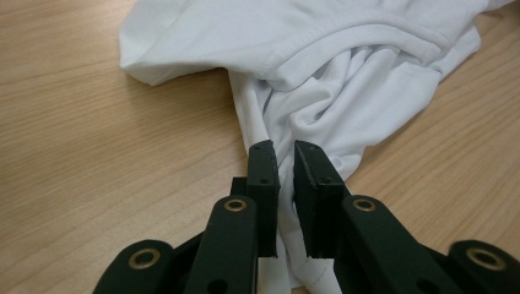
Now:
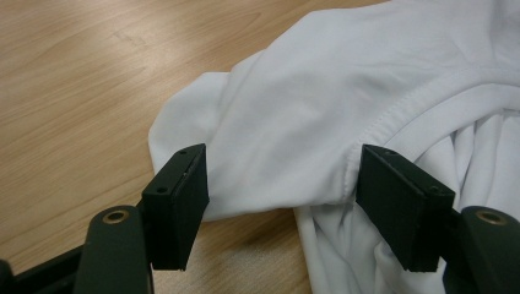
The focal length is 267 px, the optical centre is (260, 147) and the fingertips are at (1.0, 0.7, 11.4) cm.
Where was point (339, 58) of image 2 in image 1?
out of view
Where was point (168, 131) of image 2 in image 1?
[137, 27]
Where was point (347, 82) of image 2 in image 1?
[283, 3]
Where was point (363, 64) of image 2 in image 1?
out of view
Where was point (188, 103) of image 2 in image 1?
[153, 6]
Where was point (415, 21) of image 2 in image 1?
out of view
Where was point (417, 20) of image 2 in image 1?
out of view
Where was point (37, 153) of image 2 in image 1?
[17, 29]
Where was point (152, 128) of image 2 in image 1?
[122, 26]
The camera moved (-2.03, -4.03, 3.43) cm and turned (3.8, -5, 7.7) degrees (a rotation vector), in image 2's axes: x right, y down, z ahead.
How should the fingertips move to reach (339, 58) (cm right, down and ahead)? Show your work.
Same point in image 1: out of view, so can't triangulate
Depth ≈ 11.1 cm
Right of the camera = (x − centre x) × depth ÷ focal length = (339 − 260) × 11.1 ÷ 267 = 3.3 cm
Down from the camera = (y − centre y) × depth ÷ focal length = (58 − 147) × 11.1 ÷ 267 = -3.7 cm
From the fingertips = (right, down, depth) − fingertips = (3.3, -3.7, 11.1) − (1.0, 0.7, 11.4) = (2.3, -4.4, -0.3) cm
Would closing now pinch that exact spot? no
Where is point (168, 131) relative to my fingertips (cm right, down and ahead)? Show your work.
Same point in image 1: (137, 27)
Lens distortion: small
Without the rotation = (137, 27) rotated by (-3.8, 5, -7.7) degrees = (154, 66)
Shift in y = 66 − 131 = -65 px
Pixels from centre = 66 − 147 = -81 px
Depth = (focal length × move down − pixels from centre × move ahead) ÷ shift = (267 × (-4.03) − (-81) × 3.43) ÷ (-65) = (-1076.01 − (-277.83)) ÷ (-65) = -798.18 ÷ (-65) = 12.3 cm
Right of the camera = (x − centre x) × depth ÷ focal length = (168 − 260) × 12.3 ÷ 267 = -4.2 cm
Down from the camera = (y − centre y) × depth ÷ focal length = (131 − 147) × 12.3 ÷ 267 = -0.7 cm
From the fingertips = (right, down, depth) − fingertips = (-4.2, -0.7, 12.3) − (1.0, 0.7, 11.4) = (-5.2, -1.4, 0.9) cm
Would closing now pinch that exact spot? no
